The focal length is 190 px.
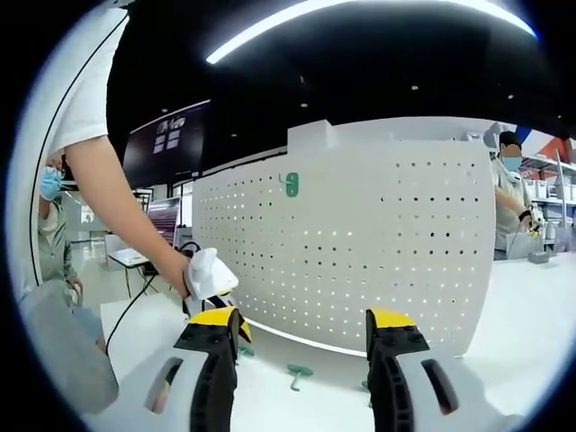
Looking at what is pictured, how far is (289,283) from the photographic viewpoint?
0.349m

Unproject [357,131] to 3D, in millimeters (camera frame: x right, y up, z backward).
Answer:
(925, 1396, -2652)

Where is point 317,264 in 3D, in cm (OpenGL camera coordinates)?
(3.2, -7.4, -31.9)

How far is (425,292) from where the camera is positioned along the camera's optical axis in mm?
229

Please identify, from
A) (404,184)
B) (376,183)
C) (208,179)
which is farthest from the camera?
(208,179)

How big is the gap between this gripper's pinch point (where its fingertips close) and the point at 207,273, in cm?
18.7

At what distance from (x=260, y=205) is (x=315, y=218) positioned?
12.5 centimetres

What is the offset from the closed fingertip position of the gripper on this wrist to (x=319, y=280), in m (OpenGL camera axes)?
(0.026, -0.047, -0.189)

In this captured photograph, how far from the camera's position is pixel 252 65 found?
1.785 meters

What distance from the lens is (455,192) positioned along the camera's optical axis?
20.5 centimetres

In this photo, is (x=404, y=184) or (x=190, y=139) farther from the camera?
(x=190, y=139)

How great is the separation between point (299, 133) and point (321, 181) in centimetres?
303.6

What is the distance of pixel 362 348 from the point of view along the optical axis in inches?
10.90

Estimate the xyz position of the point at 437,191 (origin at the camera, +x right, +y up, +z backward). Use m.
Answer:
(0.201, 0.043, -0.220)

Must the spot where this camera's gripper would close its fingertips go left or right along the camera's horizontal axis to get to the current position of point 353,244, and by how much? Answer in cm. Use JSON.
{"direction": "right", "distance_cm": 7.4}

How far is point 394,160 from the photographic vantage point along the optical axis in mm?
251

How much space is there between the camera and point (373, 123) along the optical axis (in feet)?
8.204

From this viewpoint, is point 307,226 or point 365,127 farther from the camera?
point 365,127

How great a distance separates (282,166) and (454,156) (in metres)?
0.303

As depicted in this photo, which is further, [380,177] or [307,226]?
[307,226]

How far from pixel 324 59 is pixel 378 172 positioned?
237.3 centimetres

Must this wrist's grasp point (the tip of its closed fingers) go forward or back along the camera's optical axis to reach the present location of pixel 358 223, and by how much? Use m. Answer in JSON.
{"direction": "forward", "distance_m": 0.155}

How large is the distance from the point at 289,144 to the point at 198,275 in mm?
3167

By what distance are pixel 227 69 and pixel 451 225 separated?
9.220 feet

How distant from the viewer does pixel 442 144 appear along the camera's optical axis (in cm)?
20.9

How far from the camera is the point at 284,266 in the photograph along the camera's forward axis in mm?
353

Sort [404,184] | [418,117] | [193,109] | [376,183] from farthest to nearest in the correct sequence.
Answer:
[418,117], [193,109], [376,183], [404,184]
